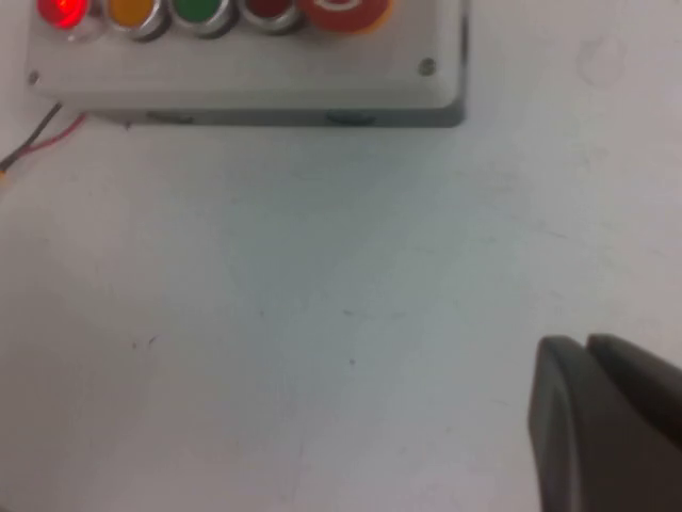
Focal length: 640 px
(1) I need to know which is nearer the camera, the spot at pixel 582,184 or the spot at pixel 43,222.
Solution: the spot at pixel 582,184
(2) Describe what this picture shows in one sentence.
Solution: A grey control box with a row of coloured round buttons or lights sits at the top of a scuffed pale surface, with a dark, blurry object in the lower right corner.
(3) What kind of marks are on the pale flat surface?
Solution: Small dark scuffs and scratches
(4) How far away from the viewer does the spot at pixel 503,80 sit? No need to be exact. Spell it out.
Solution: three hundred one millimetres
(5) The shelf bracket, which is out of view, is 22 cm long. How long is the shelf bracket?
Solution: 22 cm
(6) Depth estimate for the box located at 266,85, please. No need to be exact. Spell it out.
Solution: two hundred seventy-one millimetres
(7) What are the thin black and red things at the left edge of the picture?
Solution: Wires
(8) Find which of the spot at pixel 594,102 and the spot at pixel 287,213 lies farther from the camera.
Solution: the spot at pixel 287,213
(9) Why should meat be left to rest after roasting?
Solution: Resting lets the juices settle back into the meat so that fewer run out when it is cut.
